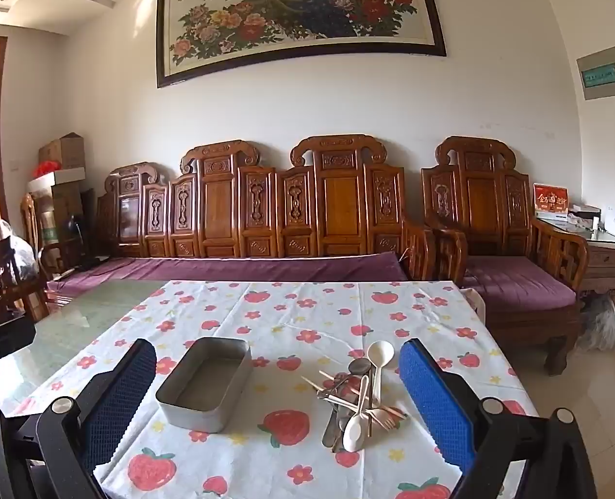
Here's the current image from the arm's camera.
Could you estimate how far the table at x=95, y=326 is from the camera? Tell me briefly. The table at x=95, y=326 sits about 0.705 m away.
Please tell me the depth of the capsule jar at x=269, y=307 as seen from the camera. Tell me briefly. I can't answer that: there isn't a capsule jar in the photo.
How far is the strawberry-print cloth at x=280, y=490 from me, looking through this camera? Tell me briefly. That's 0.296 m.
